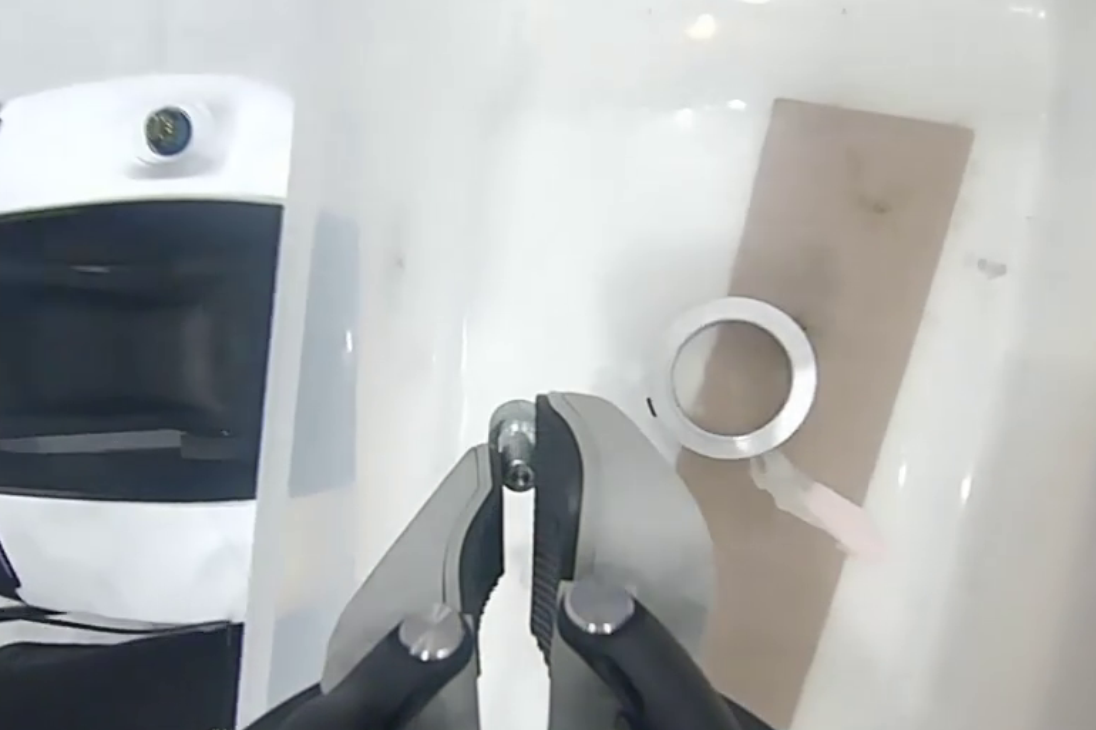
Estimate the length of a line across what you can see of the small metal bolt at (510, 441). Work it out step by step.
Physical size ≈ 1.7 cm
Edge pixels: (510, 401), (510, 491)
Size in the image = 491 - 401 = 90 px
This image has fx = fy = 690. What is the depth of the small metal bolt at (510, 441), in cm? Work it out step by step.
Depth = focal length · physical size / size in the image = 690 · 1.7 / 90 = 13.0 cm
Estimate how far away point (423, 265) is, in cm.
23.7
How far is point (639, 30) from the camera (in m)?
0.218
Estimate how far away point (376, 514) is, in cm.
25.6
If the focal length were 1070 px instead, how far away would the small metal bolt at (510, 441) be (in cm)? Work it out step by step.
Depth = focal length · physical size / size in the image = 1070 · 1.7 / 90 = 20.2 cm
